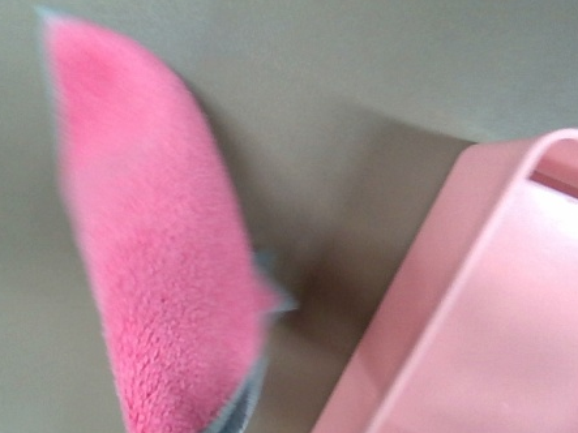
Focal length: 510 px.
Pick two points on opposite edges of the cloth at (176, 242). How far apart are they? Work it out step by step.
True size ≈ 6.7 cm
Endpoints: (86, 267), (243, 225)
Size in pixels = √((243 − 86)² + (267 − 225)²) = 163 px
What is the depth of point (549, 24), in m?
0.27
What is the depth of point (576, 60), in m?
0.28
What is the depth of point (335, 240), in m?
0.32
